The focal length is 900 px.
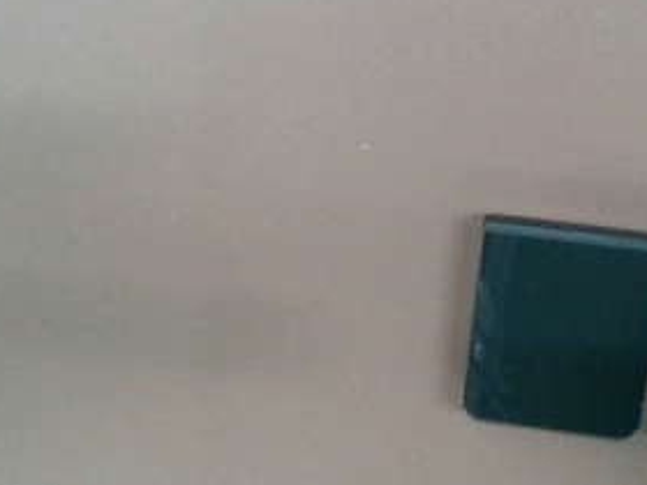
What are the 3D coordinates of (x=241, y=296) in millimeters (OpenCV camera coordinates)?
(-34, 23, 385)

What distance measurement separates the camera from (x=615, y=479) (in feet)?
1.229

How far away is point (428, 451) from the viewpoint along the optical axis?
0.388 m

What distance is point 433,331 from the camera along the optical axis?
1.224 ft

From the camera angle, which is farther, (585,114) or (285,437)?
(285,437)

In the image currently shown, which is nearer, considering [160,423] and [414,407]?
[414,407]

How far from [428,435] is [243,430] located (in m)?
0.082

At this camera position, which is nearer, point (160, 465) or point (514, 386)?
point (514, 386)

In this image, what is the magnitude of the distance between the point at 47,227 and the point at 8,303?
42mm

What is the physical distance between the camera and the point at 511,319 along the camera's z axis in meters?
0.354

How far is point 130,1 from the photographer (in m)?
0.360

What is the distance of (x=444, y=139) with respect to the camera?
1.148 ft

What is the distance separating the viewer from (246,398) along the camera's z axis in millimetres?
398

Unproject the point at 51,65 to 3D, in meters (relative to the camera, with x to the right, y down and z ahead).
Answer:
(-0.112, -0.074, 0.374)

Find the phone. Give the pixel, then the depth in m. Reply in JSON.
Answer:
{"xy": [564, 324], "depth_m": 0.350}

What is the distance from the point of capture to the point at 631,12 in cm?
32.2

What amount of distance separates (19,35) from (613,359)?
10.82 inches

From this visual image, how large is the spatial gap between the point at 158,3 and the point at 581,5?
16.6 cm
